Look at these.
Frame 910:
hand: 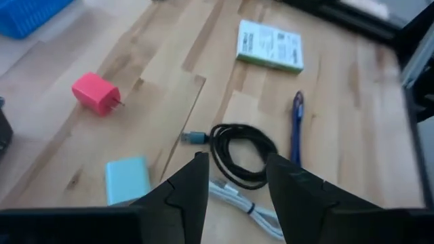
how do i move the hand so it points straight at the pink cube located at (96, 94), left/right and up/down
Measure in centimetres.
left 14.9, up 0.2
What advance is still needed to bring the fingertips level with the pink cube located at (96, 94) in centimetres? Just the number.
14.7
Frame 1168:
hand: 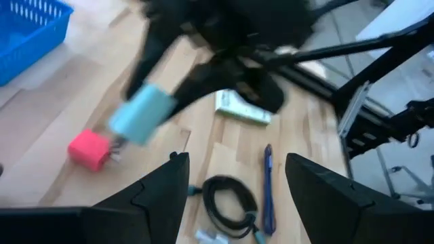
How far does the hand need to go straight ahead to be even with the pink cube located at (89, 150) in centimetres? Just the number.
12.8
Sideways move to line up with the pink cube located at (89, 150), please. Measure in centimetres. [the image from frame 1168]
left 15.9
